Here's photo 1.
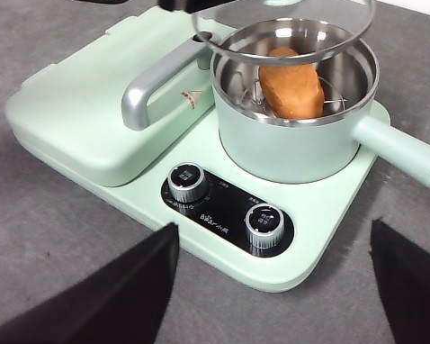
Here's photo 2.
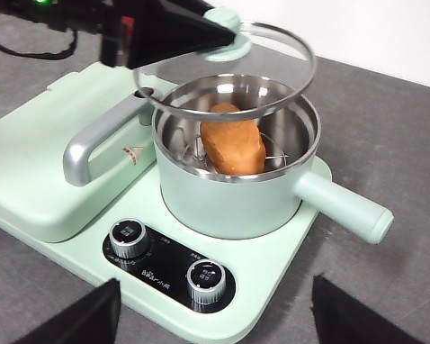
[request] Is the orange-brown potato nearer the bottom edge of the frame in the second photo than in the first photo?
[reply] yes
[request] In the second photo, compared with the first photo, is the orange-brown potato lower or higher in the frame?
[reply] lower
